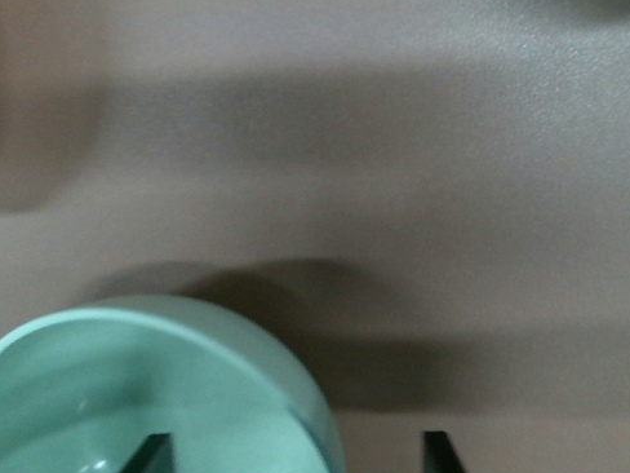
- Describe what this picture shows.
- A mint-green bowl sits at the lower left of a plain greyish-brown surface crossed by soft shadows, with dark gripper tips at the bottom edge.
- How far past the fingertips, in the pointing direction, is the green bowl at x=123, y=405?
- The forward offset of the green bowl at x=123, y=405 from the gripper's fingertips along the gripper's axis is 4.9 cm.
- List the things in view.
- mint-green bowl, greyish-brown surface, dark gripper tips
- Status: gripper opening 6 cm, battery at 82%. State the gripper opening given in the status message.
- The gripper opening is 6 cm.
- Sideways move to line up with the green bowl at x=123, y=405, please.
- The TCP must translate sideways to align with the green bowl at x=123, y=405, by 7.8 cm to the left.
